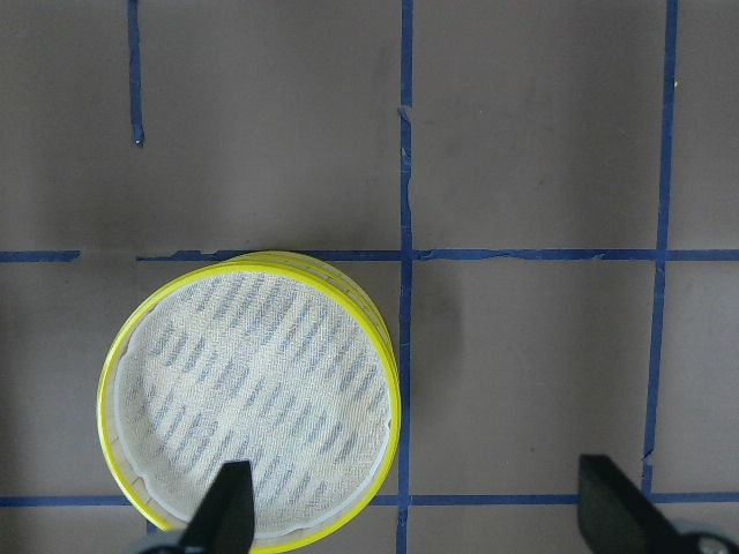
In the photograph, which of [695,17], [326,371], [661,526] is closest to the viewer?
[661,526]

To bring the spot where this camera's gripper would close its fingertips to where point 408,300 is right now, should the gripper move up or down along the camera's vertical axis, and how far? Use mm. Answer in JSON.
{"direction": "up", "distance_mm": 38}

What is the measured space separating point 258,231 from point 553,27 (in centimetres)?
31.9

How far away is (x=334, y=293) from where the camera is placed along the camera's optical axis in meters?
0.374

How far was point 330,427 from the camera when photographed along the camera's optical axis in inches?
16.67

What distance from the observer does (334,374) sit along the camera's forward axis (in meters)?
0.419

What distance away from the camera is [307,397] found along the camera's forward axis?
423 millimetres

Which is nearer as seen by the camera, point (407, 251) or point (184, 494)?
point (184, 494)

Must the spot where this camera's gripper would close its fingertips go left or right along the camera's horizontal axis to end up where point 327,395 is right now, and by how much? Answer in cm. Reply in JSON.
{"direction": "left", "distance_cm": 4.6}

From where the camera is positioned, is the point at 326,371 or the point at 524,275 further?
the point at 524,275

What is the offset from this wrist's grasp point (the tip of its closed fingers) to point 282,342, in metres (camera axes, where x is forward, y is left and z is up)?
(0.257, 0.081, 0.009)

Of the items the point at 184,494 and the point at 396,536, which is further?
the point at 396,536

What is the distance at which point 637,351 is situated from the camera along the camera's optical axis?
0.506 metres

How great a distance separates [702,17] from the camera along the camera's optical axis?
1.545 feet

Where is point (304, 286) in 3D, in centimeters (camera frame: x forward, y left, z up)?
(40.6, 5.0, -0.6)

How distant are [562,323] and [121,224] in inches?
16.43

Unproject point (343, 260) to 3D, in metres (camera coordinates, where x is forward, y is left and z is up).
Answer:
(0.494, 0.025, 0.017)

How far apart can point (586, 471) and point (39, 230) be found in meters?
0.509

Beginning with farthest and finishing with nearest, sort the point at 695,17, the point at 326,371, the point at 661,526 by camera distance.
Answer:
the point at 695,17
the point at 326,371
the point at 661,526

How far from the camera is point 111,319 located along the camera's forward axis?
49.9 centimetres

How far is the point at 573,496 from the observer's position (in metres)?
0.523

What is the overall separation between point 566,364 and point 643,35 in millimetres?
304

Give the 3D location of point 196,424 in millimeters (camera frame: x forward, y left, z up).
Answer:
(426, 138, -115)

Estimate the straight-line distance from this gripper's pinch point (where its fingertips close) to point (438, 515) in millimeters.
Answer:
407

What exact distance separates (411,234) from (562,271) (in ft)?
0.474

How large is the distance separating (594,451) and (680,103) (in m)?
0.333

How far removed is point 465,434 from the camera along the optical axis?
51.5 centimetres
